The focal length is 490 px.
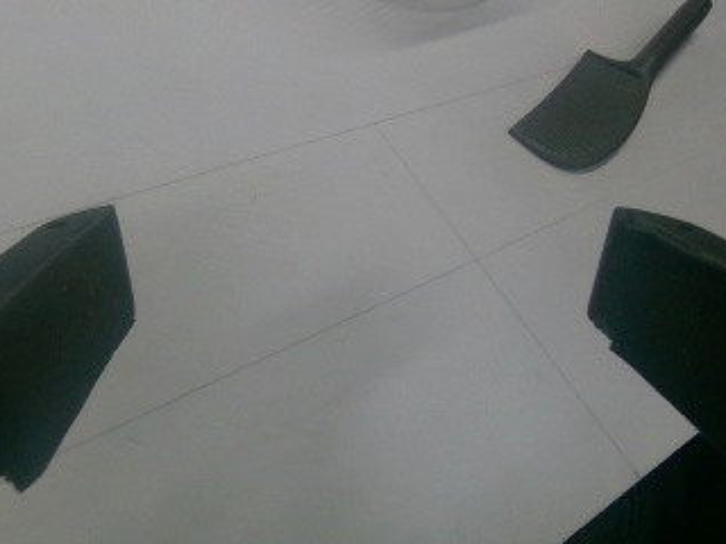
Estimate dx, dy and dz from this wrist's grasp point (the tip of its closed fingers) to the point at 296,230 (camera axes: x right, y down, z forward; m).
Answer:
(-0.027, -0.014, 0.112)

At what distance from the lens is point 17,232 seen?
18.9 cm

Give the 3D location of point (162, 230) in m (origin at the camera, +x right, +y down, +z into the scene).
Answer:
(-0.086, -0.018, 0.205)

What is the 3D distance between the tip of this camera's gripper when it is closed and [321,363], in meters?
0.09

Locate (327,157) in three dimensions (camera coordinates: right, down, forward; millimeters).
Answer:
(-18, -57, 246)

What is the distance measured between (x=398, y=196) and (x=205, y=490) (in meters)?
0.15

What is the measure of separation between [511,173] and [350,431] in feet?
0.54

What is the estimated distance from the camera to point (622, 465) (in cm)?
20.0

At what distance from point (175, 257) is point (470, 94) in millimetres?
196

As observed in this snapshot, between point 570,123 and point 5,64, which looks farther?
point 570,123

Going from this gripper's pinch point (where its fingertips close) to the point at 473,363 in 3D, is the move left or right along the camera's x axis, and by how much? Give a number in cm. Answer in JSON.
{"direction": "right", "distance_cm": 4.8}

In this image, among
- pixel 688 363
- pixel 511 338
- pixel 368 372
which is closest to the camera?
pixel 688 363

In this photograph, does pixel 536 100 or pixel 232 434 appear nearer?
pixel 232 434

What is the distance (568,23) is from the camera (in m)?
0.35

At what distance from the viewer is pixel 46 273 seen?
0.07 metres

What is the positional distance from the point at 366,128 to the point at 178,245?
0.389 ft

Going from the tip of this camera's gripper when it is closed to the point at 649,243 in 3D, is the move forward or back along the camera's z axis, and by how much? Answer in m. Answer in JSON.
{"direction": "back", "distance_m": 0.027}

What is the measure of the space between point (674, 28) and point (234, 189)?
323mm

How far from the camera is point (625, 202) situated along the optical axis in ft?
0.90

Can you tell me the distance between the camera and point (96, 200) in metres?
0.20

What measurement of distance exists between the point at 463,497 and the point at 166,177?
7.11 inches

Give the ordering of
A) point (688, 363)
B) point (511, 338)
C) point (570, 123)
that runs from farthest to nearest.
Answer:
point (570, 123) → point (511, 338) → point (688, 363)

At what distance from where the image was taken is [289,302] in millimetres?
201

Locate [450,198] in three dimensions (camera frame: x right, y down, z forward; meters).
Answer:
(0.043, -0.037, 0.250)

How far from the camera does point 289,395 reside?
182mm

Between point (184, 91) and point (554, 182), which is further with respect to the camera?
point (554, 182)

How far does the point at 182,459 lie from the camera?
0.534 feet
